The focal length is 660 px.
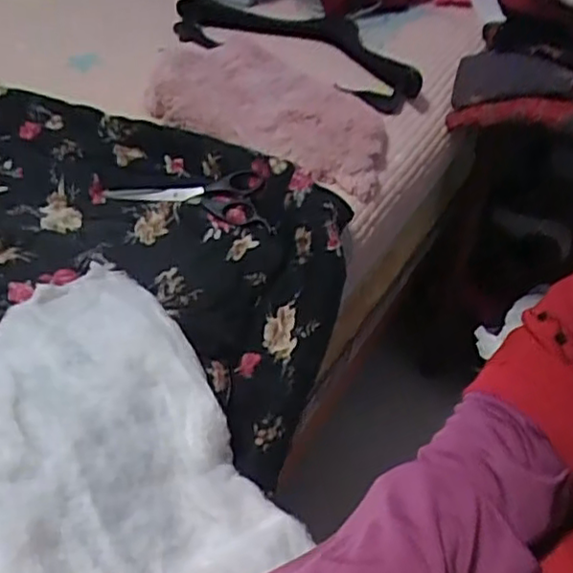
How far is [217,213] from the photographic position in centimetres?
57.6

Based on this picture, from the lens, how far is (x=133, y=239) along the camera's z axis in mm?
552

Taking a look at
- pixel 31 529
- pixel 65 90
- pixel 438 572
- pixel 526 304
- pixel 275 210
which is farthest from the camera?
pixel 65 90

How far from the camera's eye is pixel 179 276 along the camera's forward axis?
1.691ft

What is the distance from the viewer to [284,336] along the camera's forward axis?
0.51m

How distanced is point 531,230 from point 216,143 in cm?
77.7

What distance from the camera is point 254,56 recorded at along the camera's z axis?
0.79 meters

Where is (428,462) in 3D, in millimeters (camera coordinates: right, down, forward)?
(66, 82, 307)

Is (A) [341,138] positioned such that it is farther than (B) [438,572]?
Yes

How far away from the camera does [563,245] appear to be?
49.01 inches

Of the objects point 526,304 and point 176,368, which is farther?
point 526,304

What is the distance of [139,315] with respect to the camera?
448 mm

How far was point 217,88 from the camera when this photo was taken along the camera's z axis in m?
0.77

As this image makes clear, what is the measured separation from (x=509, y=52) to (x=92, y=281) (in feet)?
1.83

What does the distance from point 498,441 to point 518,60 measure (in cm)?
57.5

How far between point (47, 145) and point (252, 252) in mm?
253

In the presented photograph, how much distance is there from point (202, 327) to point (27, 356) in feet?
0.40

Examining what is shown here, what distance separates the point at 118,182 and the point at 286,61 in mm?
303

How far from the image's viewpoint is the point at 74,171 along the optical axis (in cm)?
62.1

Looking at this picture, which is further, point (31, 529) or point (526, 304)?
point (526, 304)

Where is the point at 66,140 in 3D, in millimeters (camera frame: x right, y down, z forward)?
(-213, -141, 642)

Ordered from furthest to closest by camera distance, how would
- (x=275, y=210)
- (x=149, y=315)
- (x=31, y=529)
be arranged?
(x=275, y=210) → (x=149, y=315) → (x=31, y=529)

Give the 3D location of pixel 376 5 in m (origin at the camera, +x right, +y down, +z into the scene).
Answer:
(0.128, -0.402, 0.957)
